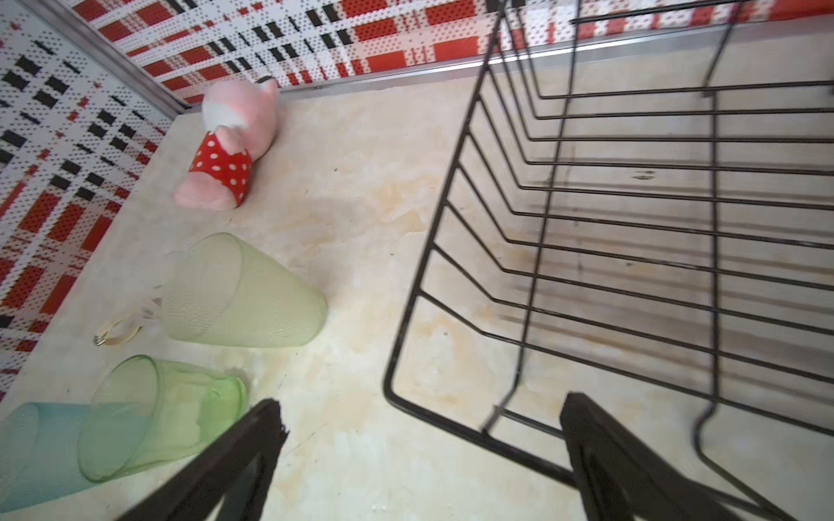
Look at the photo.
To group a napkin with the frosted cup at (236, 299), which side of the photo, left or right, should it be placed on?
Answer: left
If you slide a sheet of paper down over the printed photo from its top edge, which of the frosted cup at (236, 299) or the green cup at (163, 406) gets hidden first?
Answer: the frosted cup
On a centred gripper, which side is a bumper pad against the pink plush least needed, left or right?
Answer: right
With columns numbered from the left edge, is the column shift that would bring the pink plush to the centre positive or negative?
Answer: positive
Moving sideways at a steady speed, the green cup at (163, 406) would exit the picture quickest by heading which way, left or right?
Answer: left
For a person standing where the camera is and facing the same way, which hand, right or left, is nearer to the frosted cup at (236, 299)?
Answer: left
